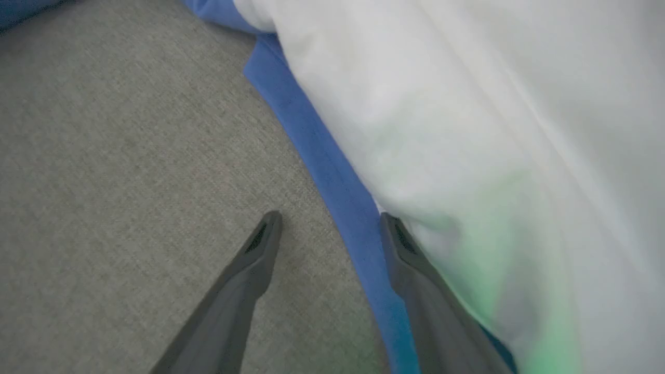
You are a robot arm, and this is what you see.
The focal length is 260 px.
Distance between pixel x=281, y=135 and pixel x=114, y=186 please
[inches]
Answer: Roughly 2.8 inches.
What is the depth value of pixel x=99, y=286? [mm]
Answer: Roughly 96 millimeters.
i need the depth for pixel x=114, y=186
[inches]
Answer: Roughly 4.0 inches.
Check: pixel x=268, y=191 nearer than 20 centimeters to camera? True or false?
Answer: True.
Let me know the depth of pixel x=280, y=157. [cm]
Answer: Roughly 10.6 centimeters.
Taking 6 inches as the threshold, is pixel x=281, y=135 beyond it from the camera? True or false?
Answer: False.
